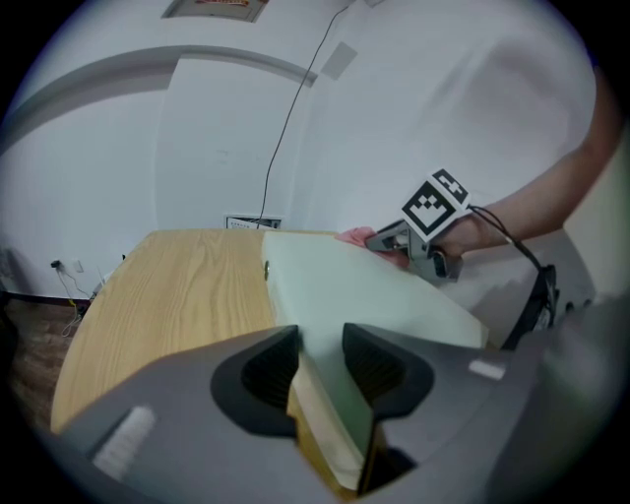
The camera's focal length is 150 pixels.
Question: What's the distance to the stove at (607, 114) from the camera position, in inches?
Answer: There isn't a stove in this view.

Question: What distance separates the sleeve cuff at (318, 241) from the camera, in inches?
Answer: No sleeve cuff in view, so I can't say.

